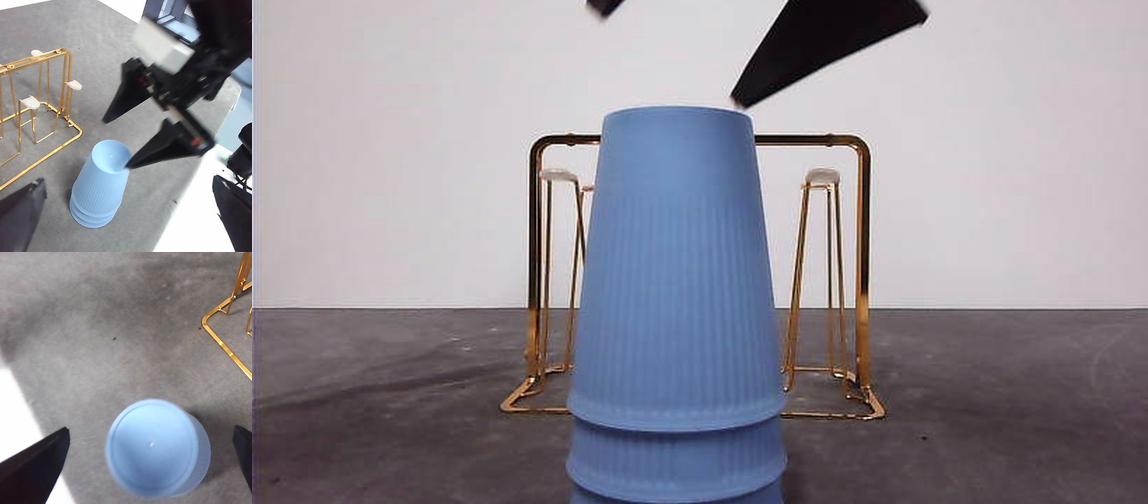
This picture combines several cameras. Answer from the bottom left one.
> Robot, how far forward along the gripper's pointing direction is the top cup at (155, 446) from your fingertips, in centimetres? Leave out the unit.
4.5
